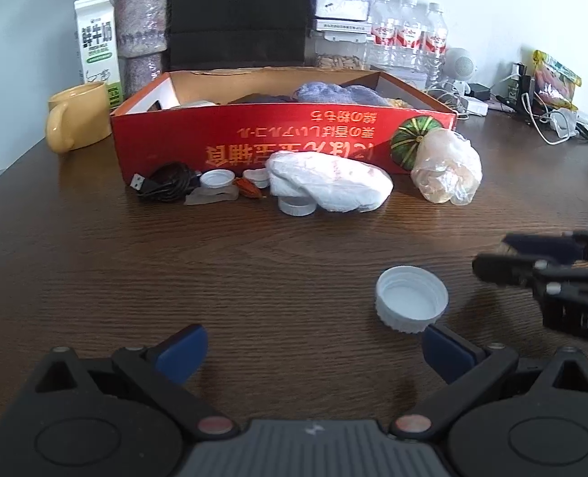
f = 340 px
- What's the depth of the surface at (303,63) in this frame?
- 56.8 centimetres
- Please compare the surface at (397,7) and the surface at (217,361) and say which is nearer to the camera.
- The surface at (217,361)
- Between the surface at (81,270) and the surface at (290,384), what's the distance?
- 16.6 centimetres
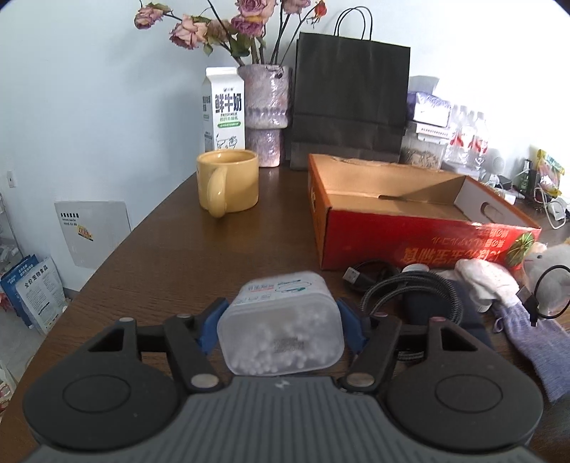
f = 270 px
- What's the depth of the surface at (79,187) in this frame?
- 76.9 centimetres
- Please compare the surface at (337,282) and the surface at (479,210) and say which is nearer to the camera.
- The surface at (337,282)
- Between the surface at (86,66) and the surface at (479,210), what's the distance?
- 113.1 centimetres
